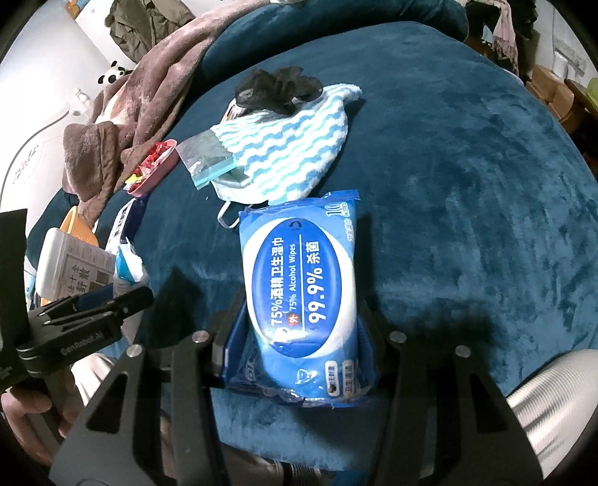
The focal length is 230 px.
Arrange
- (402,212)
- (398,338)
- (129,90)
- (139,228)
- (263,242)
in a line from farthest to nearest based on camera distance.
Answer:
(129,90)
(139,228)
(402,212)
(263,242)
(398,338)

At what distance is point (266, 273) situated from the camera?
96 mm

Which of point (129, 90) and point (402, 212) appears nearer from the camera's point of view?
point (402, 212)

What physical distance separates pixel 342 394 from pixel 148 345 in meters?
0.27

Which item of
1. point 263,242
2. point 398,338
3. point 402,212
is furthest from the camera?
point 402,212

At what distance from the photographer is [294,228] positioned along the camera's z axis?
0.344ft

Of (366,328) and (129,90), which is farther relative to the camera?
(129,90)

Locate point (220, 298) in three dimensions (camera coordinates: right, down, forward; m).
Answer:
(-0.076, 0.061, 0.218)

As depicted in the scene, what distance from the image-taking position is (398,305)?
0.14 metres

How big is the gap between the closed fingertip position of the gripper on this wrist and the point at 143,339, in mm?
245

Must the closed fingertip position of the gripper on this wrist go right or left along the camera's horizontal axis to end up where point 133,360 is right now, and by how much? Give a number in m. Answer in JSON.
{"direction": "left", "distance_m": 0.058}

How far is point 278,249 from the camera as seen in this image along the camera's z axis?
10.1cm

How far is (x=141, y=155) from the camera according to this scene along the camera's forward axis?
1.641 ft

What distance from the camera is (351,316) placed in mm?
85

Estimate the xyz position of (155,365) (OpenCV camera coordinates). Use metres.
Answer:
(-0.051, 0.047, 0.063)

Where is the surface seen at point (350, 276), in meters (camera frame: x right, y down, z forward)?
(0.023, 0.016, 0.091)

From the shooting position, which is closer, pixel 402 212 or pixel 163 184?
pixel 402 212

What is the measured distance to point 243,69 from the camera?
1.679 feet

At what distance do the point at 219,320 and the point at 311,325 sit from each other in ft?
0.12

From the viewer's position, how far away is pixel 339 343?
8.0 centimetres

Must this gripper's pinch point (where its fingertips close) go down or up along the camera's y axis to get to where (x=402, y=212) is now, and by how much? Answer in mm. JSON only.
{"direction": "up", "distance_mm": 56}

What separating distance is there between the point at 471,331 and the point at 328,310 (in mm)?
110

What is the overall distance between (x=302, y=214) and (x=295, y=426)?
15.8cm

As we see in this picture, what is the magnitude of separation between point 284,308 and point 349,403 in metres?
0.05

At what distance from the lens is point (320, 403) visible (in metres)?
0.07

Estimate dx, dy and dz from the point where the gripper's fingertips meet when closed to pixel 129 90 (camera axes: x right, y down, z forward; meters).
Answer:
(-0.518, -0.495, 0.328)

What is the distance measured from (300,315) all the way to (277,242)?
0.03 metres
